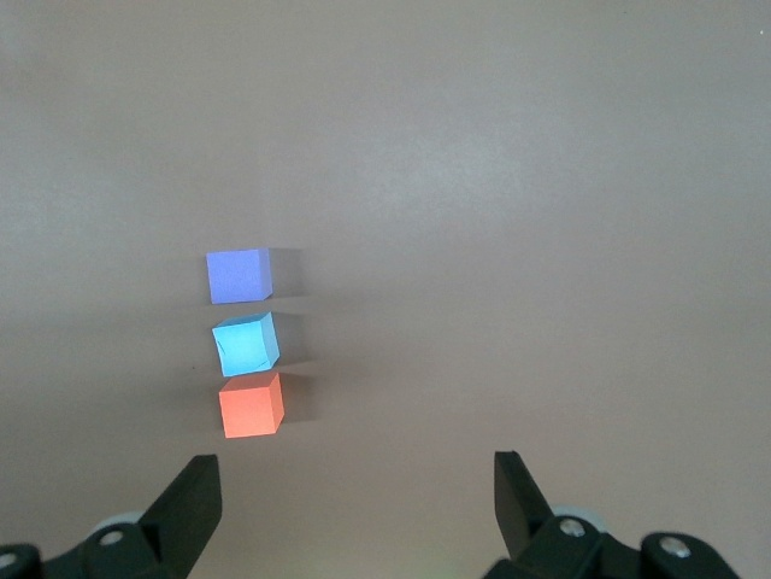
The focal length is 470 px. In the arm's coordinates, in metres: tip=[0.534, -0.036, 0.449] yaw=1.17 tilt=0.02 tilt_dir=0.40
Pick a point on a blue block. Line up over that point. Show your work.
Blue block: pixel (247, 344)
Spot straight below the gripper: (372, 293)
Error right in the image ≈ -0.149 m
Error up in the image ≈ -0.051 m
Image right, in the arm's axes = (cos(yaw), sin(yaw)) = (cos(1.17), sin(1.17)) = (0.390, 0.921)
Image up, in the arm's axes = (-sin(yaw), cos(yaw)) = (-0.921, 0.390)
Move = error right × image right + error up × image up = -0.149 × (0.390, 0.921) + (-0.051) × (-0.921, 0.390) = (-0.011, -0.157) m
Goal = tip + move = (0.534, -0.036) + (-0.011, -0.157) = (0.523, -0.193) m
Length of the move = √((-0.011)² + (-0.157)²) = 0.157 m
Lined up to begin with (within 0.02 m)? 0.157 ≥ 0.02, so no
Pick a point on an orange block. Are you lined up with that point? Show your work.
Orange block: pixel (249, 397)
Spot straight below the gripper: (372, 293)
Error right in the image ≈ -0.151 m
Error up in the image ≈ -0.117 m
Image right, in the arm's axes = (cos(yaw), sin(yaw)) = (cos(1.17), sin(1.17)) = (0.390, 0.921)
Image up, in the arm's axes = (-sin(yaw), cos(yaw)) = (-0.921, 0.390)
Move = error right × image right + error up × image up = -0.151 × (0.390, 0.921) + (-0.117) × (-0.921, 0.390) = (0.049, -0.185) m
Goal = tip + move = (0.534, -0.036) + (0.049, -0.185) = (0.583, -0.221) m
Length of the move = √(0.049² + (-0.185)²) = 0.191 m
Lined up (within 0.02 m)? 0.191 ≥ 0.02, so no
